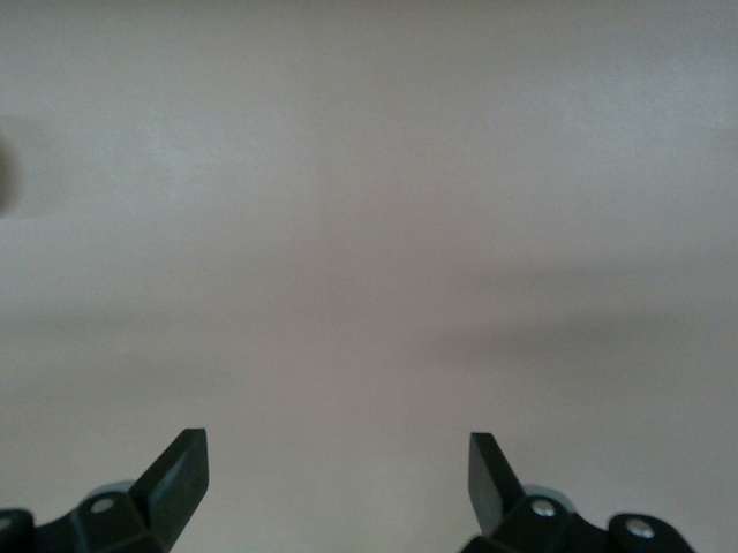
depth to the spot at (316, 360)	579 mm
estimated depth of the spot at (47, 248)	553 mm
distance camera to the spot at (582, 508)	617 mm
distance camera to the spot at (715, 250)	549 mm
